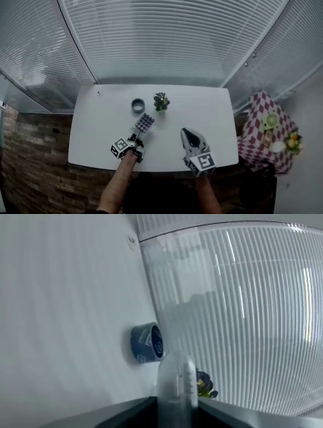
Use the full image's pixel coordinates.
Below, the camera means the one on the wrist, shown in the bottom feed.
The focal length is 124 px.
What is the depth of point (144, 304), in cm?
39.3
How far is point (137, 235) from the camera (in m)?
0.397
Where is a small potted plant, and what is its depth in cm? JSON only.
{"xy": [205, 388], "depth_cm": 29.7}
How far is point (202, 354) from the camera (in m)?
0.495
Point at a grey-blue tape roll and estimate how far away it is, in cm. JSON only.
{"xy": [145, 343], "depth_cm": 25.7}
